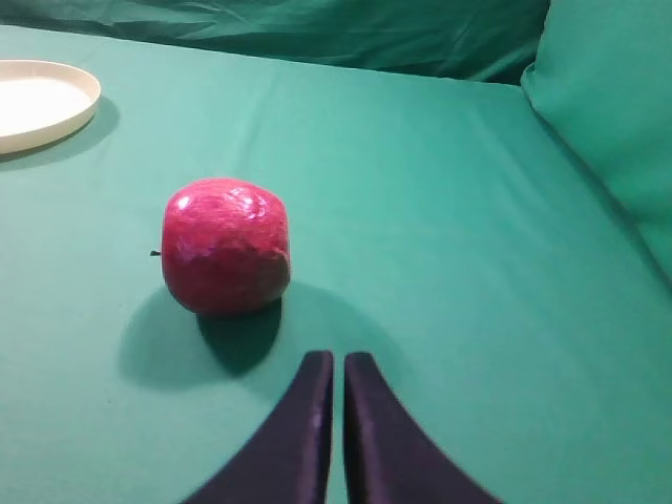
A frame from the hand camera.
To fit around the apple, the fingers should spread 7 cm.
